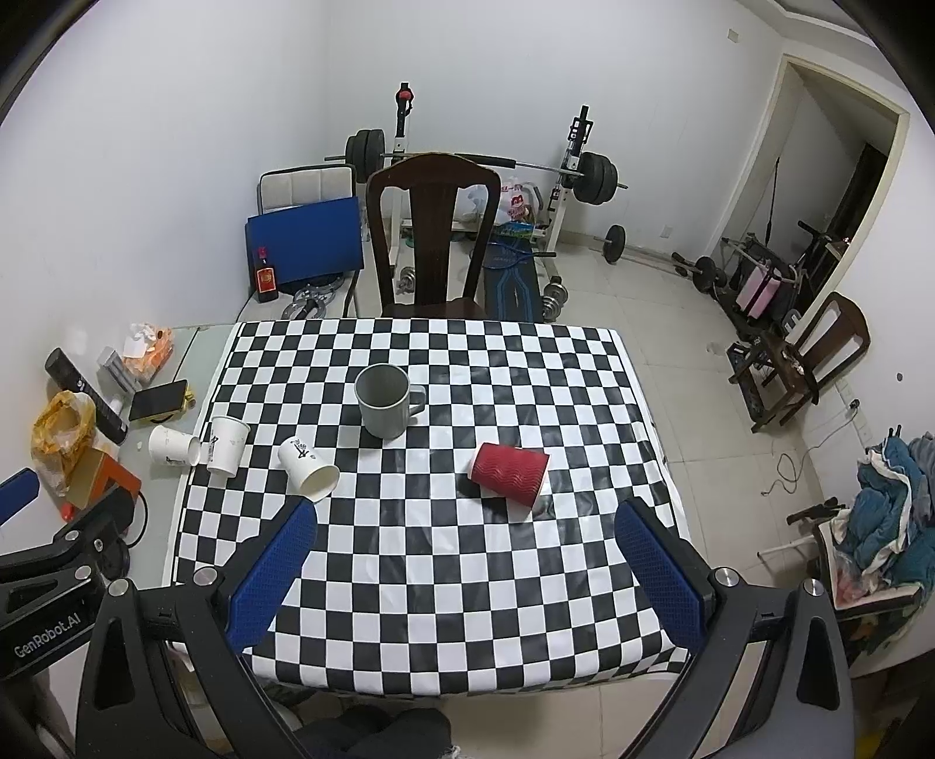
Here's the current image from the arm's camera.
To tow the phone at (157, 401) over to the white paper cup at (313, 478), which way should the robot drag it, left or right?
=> Right
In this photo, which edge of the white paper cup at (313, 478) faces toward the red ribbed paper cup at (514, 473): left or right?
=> Right
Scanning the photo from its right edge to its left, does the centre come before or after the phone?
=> Before
